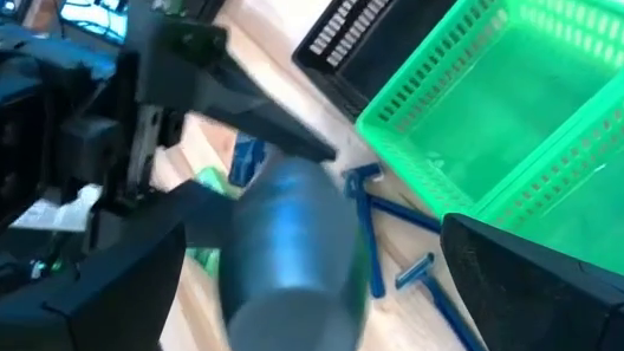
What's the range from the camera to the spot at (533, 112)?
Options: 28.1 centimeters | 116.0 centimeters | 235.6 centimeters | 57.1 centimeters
28.1 centimeters

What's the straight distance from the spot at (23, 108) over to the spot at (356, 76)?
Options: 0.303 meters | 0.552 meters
0.303 meters

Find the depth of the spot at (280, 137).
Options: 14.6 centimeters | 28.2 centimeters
14.6 centimeters

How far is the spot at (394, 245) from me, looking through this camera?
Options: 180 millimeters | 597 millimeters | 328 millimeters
328 millimeters

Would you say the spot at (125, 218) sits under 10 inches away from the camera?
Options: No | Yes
Yes

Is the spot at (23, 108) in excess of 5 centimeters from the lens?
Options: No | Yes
Yes

